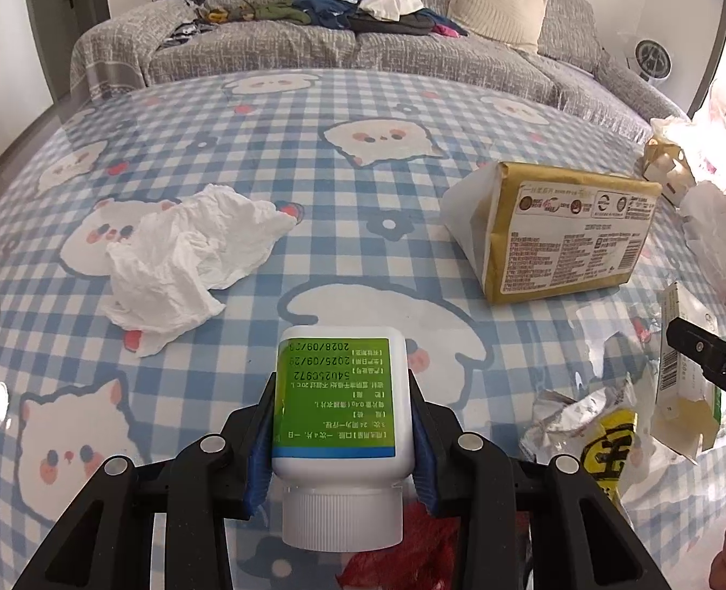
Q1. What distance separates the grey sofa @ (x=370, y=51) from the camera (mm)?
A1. Depth: 733 mm.

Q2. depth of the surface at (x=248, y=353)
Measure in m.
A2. It's 0.155 m away.

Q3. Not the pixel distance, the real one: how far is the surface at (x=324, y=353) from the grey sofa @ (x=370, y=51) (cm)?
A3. The distance is about 93.6 cm.

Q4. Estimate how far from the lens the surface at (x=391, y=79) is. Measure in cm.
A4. Roughly 38.0 cm from the viewpoint.

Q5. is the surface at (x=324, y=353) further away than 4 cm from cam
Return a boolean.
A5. True

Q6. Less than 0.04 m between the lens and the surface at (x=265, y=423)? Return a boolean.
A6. False

